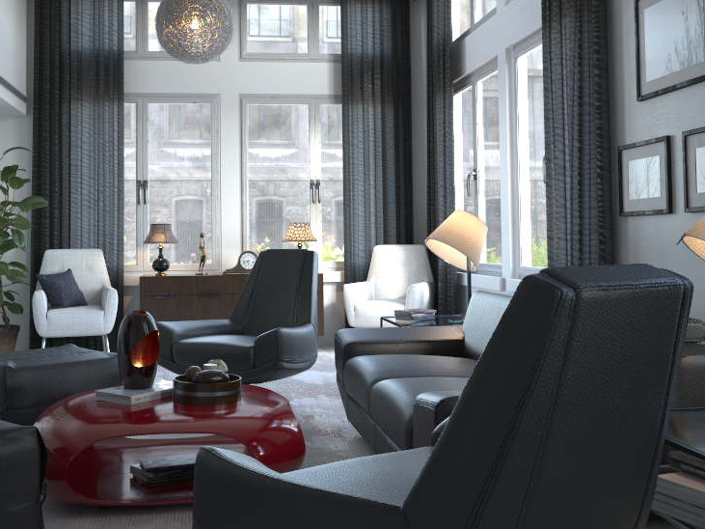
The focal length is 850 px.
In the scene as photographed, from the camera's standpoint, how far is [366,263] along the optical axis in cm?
702

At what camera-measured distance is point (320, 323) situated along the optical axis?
21.8 feet

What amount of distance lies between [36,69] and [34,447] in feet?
16.4

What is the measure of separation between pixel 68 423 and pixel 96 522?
33 centimetres

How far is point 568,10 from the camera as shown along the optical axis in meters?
4.29

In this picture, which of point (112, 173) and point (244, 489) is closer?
point (244, 489)

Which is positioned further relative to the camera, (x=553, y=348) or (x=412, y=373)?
(x=412, y=373)

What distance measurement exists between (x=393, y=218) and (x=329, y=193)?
573mm

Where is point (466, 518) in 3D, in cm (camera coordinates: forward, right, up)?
(137, 18, -39)

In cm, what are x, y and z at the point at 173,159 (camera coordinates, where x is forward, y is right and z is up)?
(691, -147, 86)

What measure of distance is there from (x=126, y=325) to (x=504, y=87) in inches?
131

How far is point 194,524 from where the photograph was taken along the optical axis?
1756 millimetres

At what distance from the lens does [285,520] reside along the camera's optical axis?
1.54m

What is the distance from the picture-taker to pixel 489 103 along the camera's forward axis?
5991mm

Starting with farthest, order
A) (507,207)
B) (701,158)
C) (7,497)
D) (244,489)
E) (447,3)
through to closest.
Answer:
1. (447,3)
2. (507,207)
3. (701,158)
4. (7,497)
5. (244,489)

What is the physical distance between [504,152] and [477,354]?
213 centimetres

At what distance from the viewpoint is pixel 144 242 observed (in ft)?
21.2

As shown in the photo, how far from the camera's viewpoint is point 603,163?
160 inches

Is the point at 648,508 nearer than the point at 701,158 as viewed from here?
Yes

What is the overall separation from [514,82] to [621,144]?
1546 millimetres

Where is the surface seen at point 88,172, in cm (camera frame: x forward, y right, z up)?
(664, -209, 73)

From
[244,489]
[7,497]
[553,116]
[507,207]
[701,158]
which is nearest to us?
[244,489]

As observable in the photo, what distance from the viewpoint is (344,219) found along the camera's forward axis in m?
7.01
